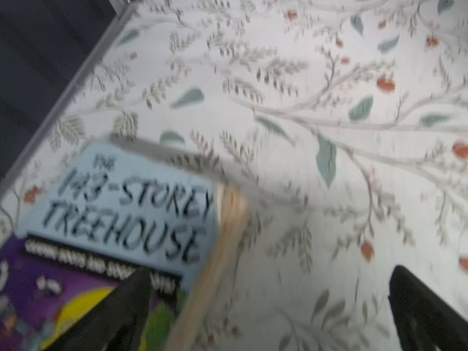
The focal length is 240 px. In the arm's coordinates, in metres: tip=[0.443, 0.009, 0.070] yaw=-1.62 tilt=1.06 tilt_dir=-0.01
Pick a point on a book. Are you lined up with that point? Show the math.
Book: pixel (126, 213)
Where the gripper would land if lowered straight down: (273, 293)
Offset right in the image ≈ -0.083 m
Offset up in the image ≈ 0.037 m
Image right, in the arm's axes = (cos(yaw), sin(yaw)) = (cos(-1.62), sin(-1.62)) = (-0.049, -0.999)
Image up, in the arm's axes = (-sin(yaw), cos(yaw)) = (0.999, -0.049)
Move = offset right × image right + offset up × image up = -0.083 × (-0.049, -0.999) + 0.037 × (0.999, -0.049) = (0.041, 0.081) m
Goal = tip + move = (0.443, 0.009) + (0.041, 0.081) = (0.484, 0.090) m
Distance to move = √(0.041² + 0.081²) = 0.091 m
Lined up (within 0.02 m)? 0.091 ≥ 0.02, so no
